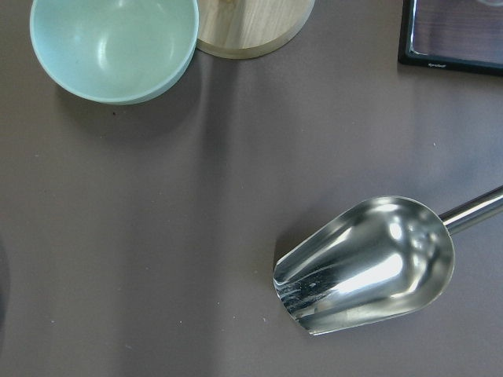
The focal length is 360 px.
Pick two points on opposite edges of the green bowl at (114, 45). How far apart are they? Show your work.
Real size ≈ 12.5 cm
Edge pixels: (34, 52), (193, 52)
Size in pixels = 193 - 34 = 159 px
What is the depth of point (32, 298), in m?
0.326
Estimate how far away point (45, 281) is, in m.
0.327
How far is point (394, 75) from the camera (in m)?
0.342
